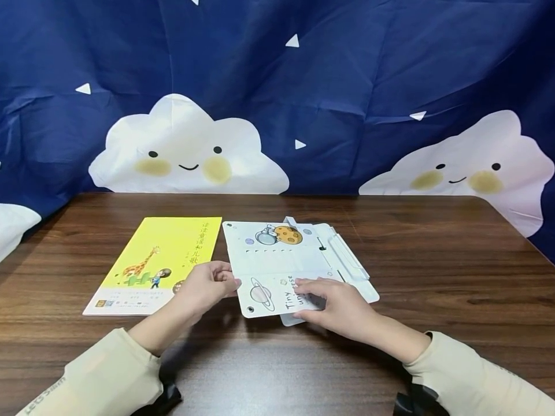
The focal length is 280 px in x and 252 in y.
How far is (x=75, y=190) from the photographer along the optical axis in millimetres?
689

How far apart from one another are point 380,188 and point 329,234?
0.218 m

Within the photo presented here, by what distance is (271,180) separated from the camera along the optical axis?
63.9 centimetres

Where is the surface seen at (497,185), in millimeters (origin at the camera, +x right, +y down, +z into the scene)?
(510, -59, 619)

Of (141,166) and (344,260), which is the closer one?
(344,260)

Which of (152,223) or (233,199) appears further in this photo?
(233,199)

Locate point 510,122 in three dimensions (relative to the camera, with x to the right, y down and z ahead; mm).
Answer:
(462, -188, 529)

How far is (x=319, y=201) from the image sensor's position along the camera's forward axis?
674mm

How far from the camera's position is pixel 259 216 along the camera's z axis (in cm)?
61.4

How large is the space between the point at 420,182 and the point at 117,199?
73.4 centimetres

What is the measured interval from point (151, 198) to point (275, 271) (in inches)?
16.21

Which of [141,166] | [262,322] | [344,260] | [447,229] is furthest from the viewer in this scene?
[141,166]

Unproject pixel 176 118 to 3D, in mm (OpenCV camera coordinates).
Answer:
(-203, -200, 565)

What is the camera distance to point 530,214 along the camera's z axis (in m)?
0.532

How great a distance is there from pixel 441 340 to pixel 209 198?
0.552 metres

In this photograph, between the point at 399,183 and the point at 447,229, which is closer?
the point at 447,229

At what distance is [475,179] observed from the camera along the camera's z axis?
647 millimetres

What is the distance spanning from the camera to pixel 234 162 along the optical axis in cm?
63.6

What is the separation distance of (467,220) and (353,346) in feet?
1.423

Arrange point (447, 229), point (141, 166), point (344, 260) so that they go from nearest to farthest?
1. point (344, 260)
2. point (447, 229)
3. point (141, 166)

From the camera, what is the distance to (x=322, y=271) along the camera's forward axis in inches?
18.56

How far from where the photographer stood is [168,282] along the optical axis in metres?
0.474

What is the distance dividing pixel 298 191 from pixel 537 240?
501 millimetres
